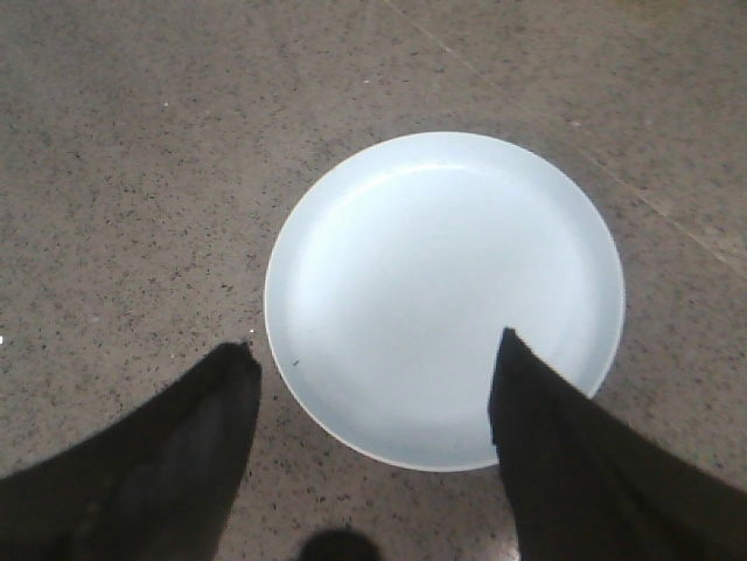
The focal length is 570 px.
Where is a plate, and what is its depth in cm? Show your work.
Pixel: (437, 240)
Endpoints: (297, 398), (585, 195)
Apparent size = √((585 - 297)² + (398 - 195)²) = 352 px
Actual size ≈ 18.5 cm
Distance from the camera = focal length × actual size / apparent size = 570 × 18.5 / 352 = 30.0 cm
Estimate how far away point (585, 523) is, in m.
0.080
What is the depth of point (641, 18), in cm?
36.7
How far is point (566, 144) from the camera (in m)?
0.342
